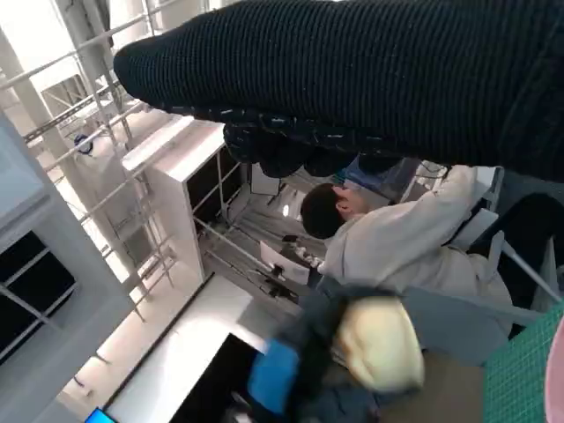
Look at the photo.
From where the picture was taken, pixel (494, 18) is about 0.064 metres away.
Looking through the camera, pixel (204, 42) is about 0.082 metres away.
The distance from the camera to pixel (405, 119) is 0.075 metres.
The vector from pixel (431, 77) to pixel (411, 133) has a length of 0.012 metres.
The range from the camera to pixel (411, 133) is 0.076 metres.
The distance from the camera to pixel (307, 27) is 0.077 metres.
